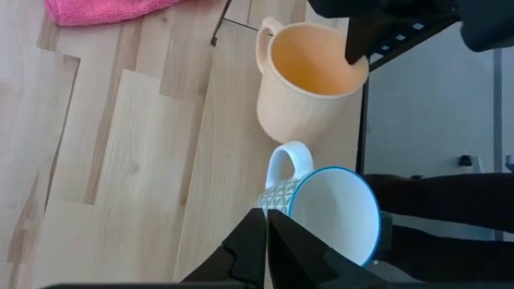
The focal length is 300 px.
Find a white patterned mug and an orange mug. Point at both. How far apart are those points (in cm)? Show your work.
White patterned mug: at (325, 198), depth ≈ 28.0 cm
Orange mug: at (311, 79), depth ≈ 28.4 cm
Difference in the image plane ≈ 11.3 cm
Depth difference = 28.4 − 28.0 = 0.4 cm
Distance = √(difference in the image plane² + depth difference²) = √(11.3² + 0.4²) = 11.3 cm
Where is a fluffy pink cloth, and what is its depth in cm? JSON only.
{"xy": [89, 17], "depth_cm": 32.1}
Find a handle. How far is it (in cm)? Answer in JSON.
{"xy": [292, 149], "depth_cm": 24.1}
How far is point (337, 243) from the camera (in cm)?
26.7
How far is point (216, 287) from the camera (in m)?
0.035
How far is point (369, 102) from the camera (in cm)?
143.0
